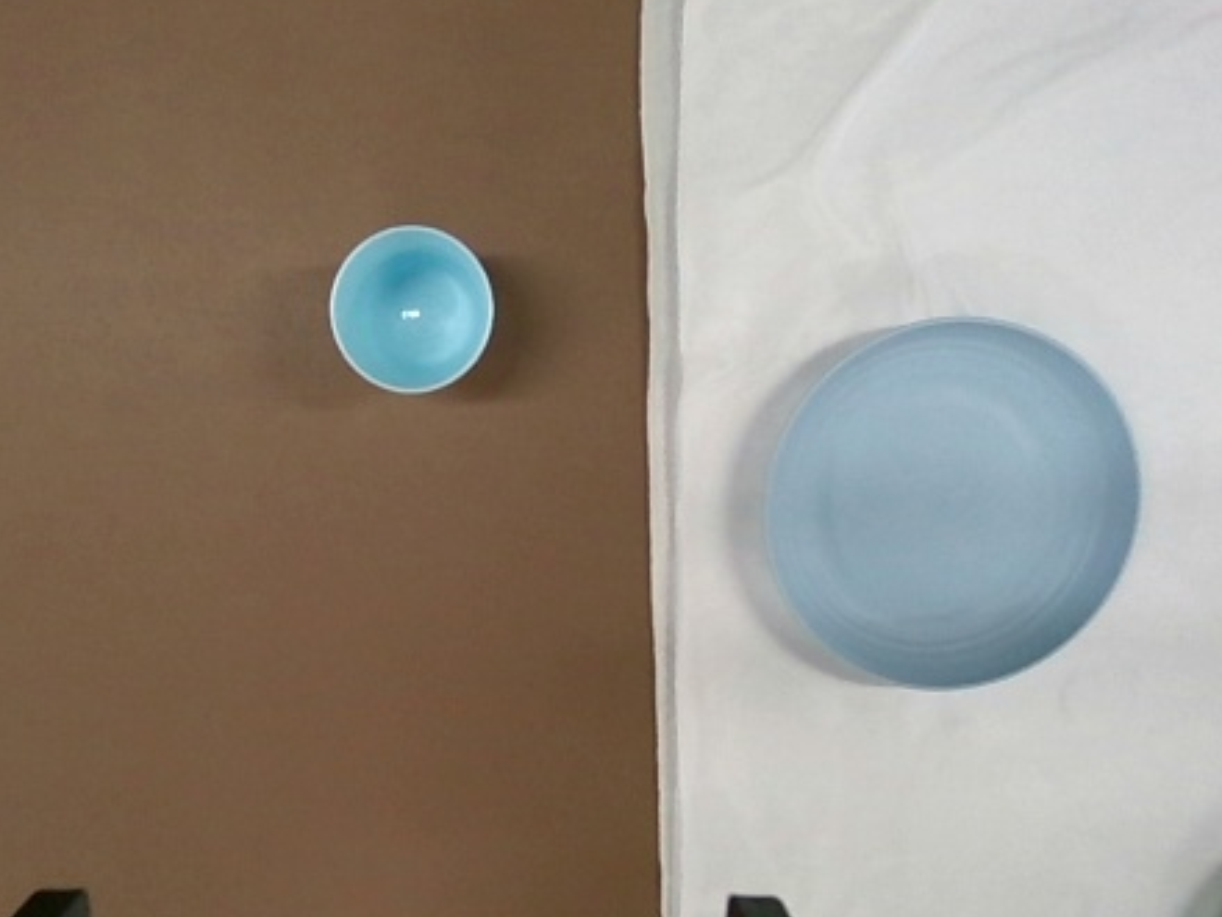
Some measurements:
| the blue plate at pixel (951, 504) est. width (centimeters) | 20.3 |
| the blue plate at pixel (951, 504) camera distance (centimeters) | 58.1 |
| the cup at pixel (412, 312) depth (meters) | 0.572 |
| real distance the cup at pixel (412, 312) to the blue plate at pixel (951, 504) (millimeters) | 308 |
